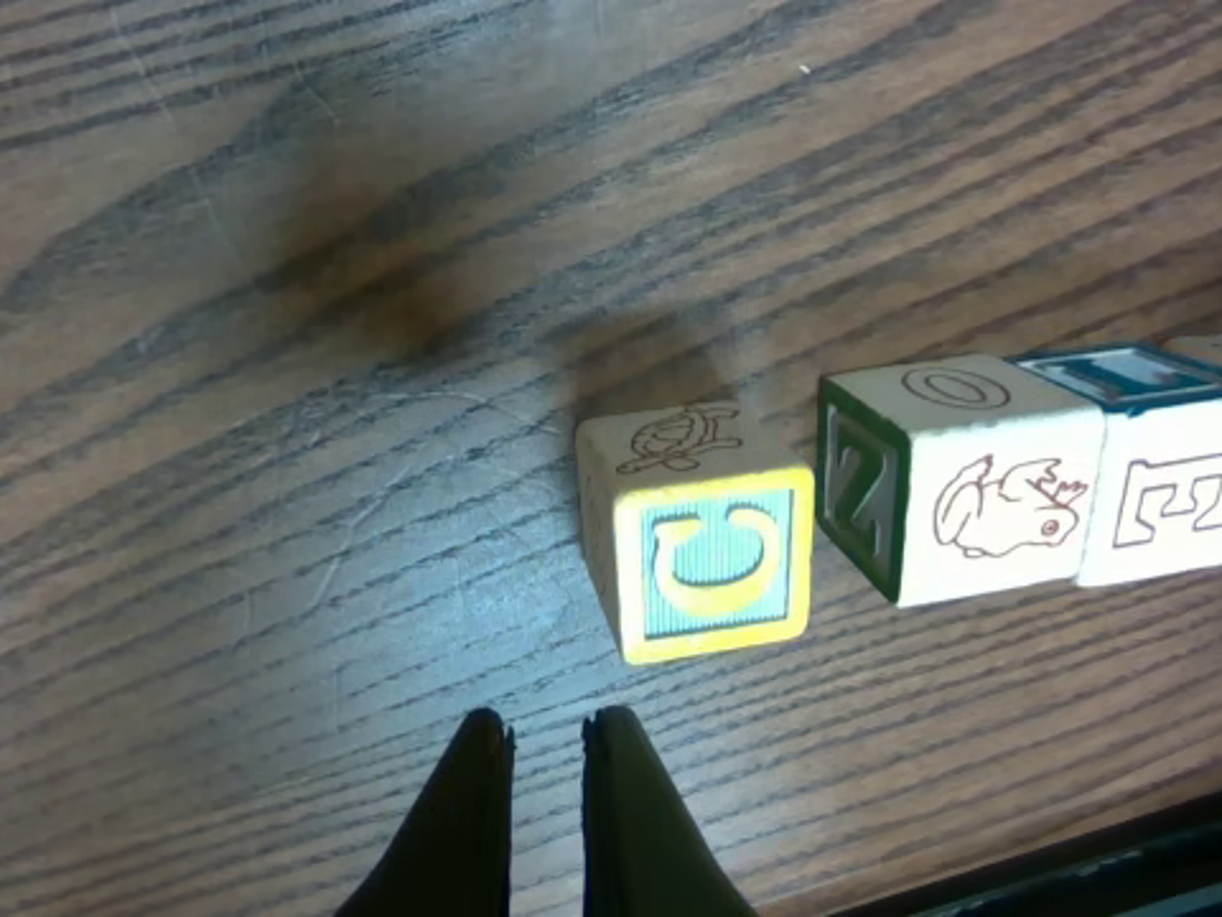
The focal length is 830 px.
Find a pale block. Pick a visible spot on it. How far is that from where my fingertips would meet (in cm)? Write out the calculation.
Where the fingertips would meet: pixel (530, 752), depth ≈ 9.5 cm
Pale block: pixel (1192, 416), depth ≈ 12.3 cm
Forward = object depth - fingertip depth = 12.3 - 9.5 = 2.8 cm
Right of the fingertips ≈ 9.9 cm
Down from the fingertips ≈ -4.0 cm
Straight-line distance = √(forward² + right² + down²) = √(2.8² + 9.9² + (-4.0)²) = 11.0 cm
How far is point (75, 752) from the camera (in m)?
0.155
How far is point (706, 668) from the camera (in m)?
0.166
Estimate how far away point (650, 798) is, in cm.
7.2
